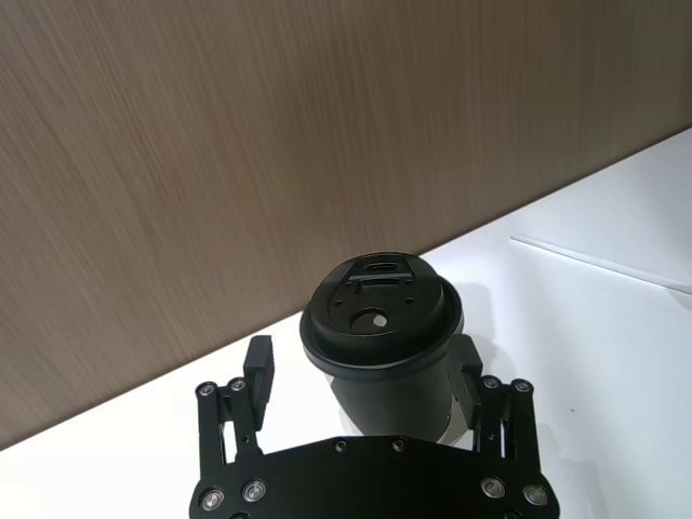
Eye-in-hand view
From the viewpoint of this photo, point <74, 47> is 26.6 cm away.
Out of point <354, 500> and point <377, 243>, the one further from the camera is point <377, 243>.
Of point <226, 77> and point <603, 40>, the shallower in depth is point <226, 77>.
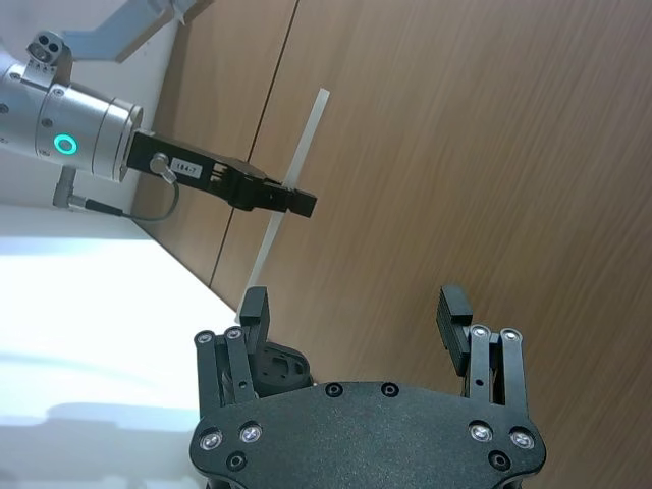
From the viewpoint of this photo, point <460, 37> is 46.5 cm away.
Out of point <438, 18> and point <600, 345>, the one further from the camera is point <438, 18>.
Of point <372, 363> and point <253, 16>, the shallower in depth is point <372, 363>.
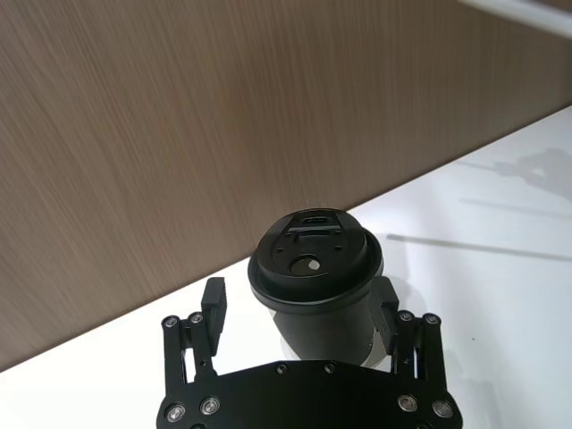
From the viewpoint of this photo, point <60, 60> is 27.0 cm away.
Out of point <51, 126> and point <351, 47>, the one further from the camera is point <351, 47>.
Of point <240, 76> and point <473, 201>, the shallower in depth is point <240, 76>.
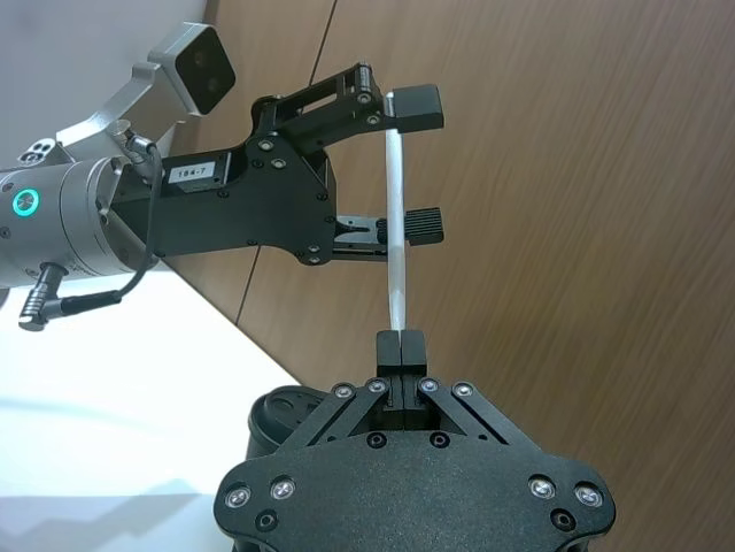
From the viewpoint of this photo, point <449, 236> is 49.9 cm away.
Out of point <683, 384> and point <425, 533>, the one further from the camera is point <683, 384>.
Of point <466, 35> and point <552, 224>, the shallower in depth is point <552, 224>.
